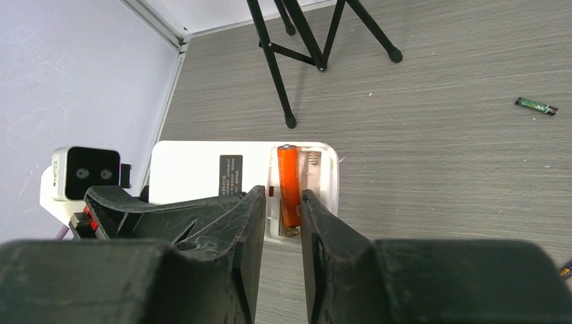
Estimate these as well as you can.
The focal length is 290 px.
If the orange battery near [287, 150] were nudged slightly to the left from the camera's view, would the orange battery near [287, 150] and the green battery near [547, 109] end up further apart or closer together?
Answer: Further apart.
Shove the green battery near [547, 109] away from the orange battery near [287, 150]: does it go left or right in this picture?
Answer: Right.
